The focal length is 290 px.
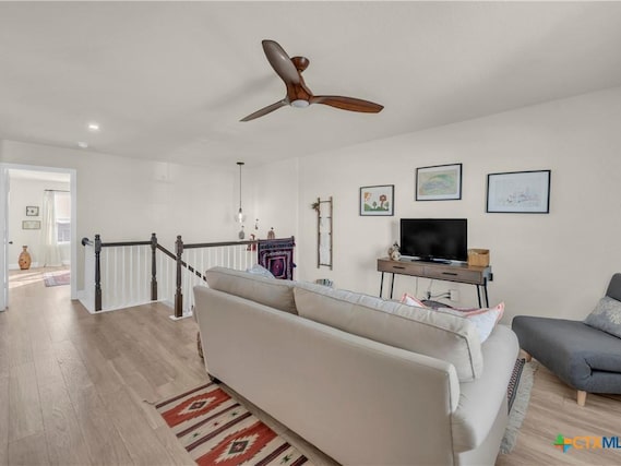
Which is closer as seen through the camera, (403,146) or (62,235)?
(403,146)

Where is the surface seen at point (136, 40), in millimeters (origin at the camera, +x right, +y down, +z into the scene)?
(-1151, -1268, 1885)

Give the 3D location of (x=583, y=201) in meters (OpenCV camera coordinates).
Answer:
(2.62, -0.30, 2.97)

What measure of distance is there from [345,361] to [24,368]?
113 inches

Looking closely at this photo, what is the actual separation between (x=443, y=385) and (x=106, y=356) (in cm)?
289

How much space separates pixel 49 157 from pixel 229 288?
4351 mm

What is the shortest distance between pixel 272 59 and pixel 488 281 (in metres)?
3.25

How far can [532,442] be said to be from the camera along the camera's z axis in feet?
5.85

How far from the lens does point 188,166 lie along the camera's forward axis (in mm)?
5875

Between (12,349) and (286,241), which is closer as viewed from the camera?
(12,349)

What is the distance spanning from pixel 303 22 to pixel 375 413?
6.92ft

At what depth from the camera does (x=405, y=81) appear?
2.55 m

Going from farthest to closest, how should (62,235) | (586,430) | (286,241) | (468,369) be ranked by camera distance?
(62,235) → (286,241) → (586,430) → (468,369)

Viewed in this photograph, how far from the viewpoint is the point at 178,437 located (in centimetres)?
169

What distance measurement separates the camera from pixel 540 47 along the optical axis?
2.11 m

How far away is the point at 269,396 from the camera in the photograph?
1728mm

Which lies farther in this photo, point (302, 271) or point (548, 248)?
point (302, 271)

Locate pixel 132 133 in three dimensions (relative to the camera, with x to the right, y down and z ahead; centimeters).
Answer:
(-235, -130, 375)

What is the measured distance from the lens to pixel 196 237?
6060 millimetres

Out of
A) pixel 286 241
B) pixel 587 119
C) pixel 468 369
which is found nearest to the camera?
pixel 468 369

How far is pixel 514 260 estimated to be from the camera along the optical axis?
11.0 feet

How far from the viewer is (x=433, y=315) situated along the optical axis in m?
1.24

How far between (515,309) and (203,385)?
329 cm
